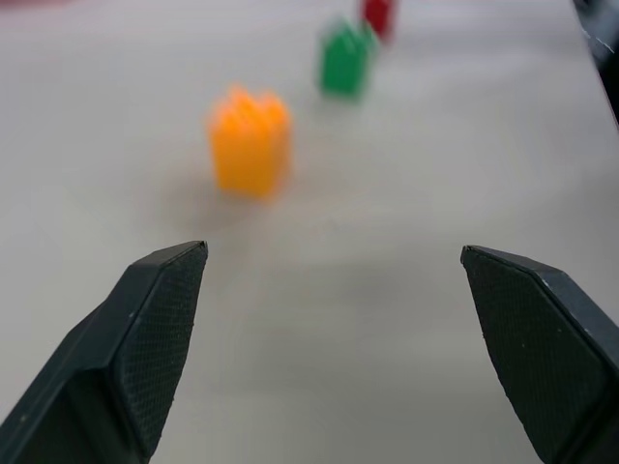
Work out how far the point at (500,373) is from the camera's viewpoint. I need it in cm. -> 8.1 cm
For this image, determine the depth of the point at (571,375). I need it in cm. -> 6.2 cm
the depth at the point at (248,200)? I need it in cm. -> 20.9 cm
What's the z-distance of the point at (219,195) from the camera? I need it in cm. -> 21.0 cm
